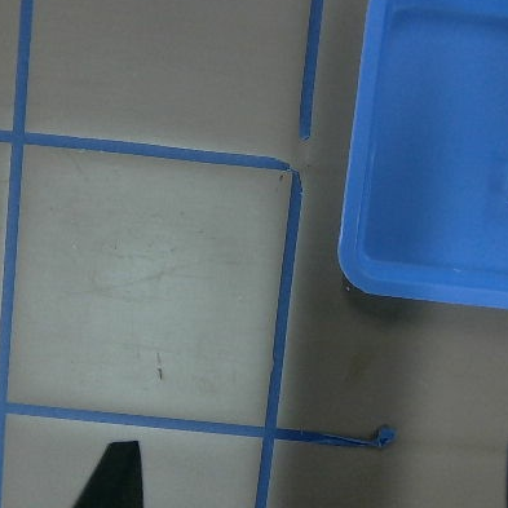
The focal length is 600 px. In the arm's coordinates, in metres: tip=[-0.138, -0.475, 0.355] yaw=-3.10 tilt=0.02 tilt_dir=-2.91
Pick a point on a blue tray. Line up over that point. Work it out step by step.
Blue tray: pixel (494, 73)
Spot straight below the gripper: (289, 254)
Gap right in the picture ≈ 0.176 m
Gap up in the picture ≈ 0.153 m
Picture right, in the arm's axes = (cos(yaw), sin(yaw)) = (cos(-3.10), sin(-3.10)) = (-0.999, -0.042)
Picture up, in the arm's axes = (-sin(yaw), cos(yaw)) = (0.042, -0.999)
Move = gap right · picture right + gap up · picture up = 0.176 · (-0.999, -0.042) + 0.153 · (0.042, -0.999) = (-0.169, -0.160) m
New position = tip + move = (-0.138, -0.475) + (-0.169, -0.160) = (-0.307, -0.635) m
Length of the move = √((-0.169)² + (-0.160)²) = 0.233 m
Lined up already (within 0.02 m)? 0.233 ≥ 0.02, so no
